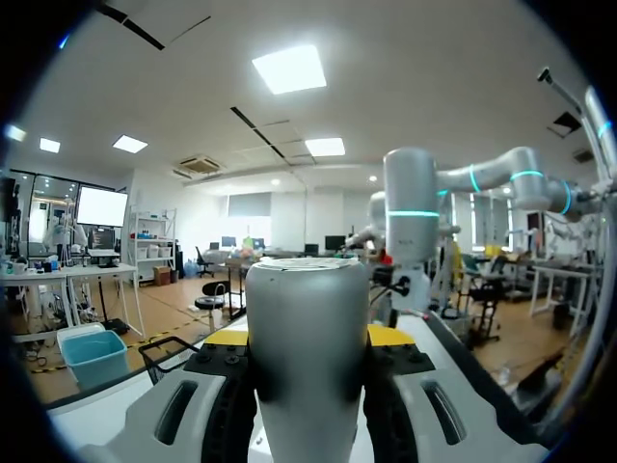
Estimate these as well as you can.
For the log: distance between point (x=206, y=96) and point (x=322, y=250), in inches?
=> 156.3 in
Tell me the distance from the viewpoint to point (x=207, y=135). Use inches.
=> 101.3 in
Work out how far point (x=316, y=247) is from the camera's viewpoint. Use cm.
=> 472.3 cm
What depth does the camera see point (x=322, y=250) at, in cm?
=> 485.7 cm
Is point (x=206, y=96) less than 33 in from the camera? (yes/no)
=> No
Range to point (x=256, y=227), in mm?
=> 5199 mm
